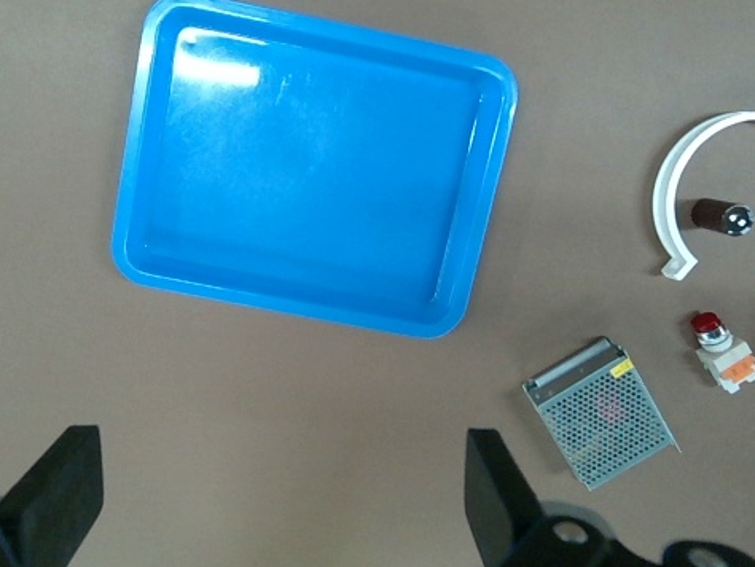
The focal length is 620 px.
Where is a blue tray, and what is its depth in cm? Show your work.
Pixel: (309, 158)
Edges: (127, 131), (493, 204)
Size in the image = sqrt((493 - 127)**2 + (204 - 131)**2) = 373 px
Actual size ~ 33.5 cm
Depth = focal length * actual size / size in the image = 620 * 33.5 / 373 = 55.7 cm
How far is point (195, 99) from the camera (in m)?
0.564
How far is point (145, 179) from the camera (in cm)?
56.3
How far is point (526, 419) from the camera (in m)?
0.629
